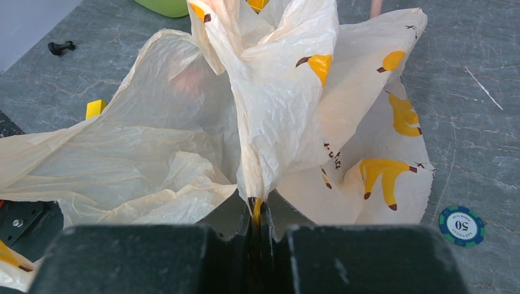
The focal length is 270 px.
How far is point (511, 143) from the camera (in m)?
0.290
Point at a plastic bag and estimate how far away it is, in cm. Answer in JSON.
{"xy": [254, 153], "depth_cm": 10.5}
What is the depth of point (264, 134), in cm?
10.6
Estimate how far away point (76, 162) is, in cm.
21.5
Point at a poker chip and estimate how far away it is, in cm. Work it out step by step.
Location: (461, 225)
Edge pixels: (453, 243), (470, 209)
Size in pixels = sqrt((470 - 453)^2 + (243 - 209)^2) = 38 px
True size ≈ 4.0 cm
Depth = focal length * true size / size in pixels = 270 * 4.0 / 38 = 28.4 cm
